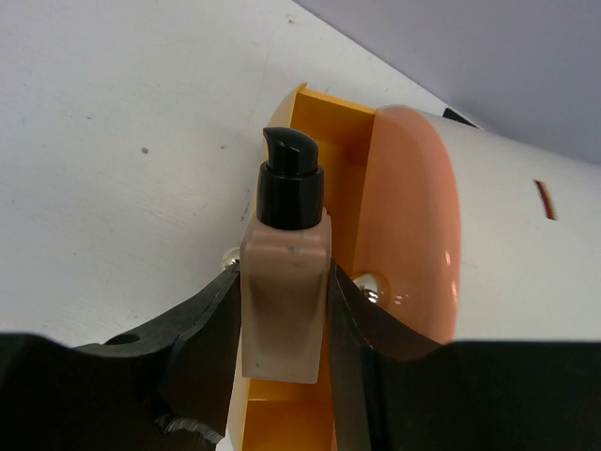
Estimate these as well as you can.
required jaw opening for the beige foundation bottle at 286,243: 0.032 meters
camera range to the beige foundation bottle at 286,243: 0.129 meters
